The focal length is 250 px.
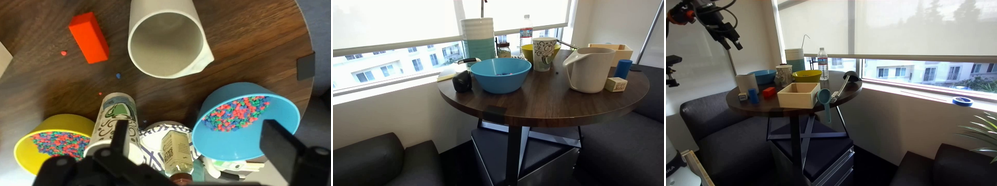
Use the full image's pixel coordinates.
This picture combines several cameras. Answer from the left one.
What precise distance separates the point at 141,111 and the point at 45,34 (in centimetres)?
20.6

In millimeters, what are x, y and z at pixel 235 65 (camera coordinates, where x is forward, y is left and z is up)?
(401, -111, 44)

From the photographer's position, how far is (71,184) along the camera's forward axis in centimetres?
10.1

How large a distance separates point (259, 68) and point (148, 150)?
259mm

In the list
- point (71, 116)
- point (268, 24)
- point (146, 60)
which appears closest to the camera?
point (146, 60)

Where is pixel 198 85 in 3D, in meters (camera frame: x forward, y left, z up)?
(0.424, -0.055, 0.013)

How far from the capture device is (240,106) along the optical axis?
43.7cm

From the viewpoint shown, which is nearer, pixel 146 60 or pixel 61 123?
pixel 146 60

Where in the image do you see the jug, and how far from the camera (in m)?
(165, 42), 0.323 m

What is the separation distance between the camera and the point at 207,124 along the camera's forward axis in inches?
17.93

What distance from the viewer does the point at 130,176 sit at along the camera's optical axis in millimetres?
91

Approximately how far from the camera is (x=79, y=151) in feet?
1.630

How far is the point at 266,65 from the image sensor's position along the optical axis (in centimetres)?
40.6

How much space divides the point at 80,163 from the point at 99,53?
244 millimetres

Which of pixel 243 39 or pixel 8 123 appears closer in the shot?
pixel 243 39

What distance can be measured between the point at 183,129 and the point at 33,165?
0.991 feet

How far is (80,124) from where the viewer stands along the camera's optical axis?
1.381ft

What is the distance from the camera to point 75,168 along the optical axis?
0.353 feet
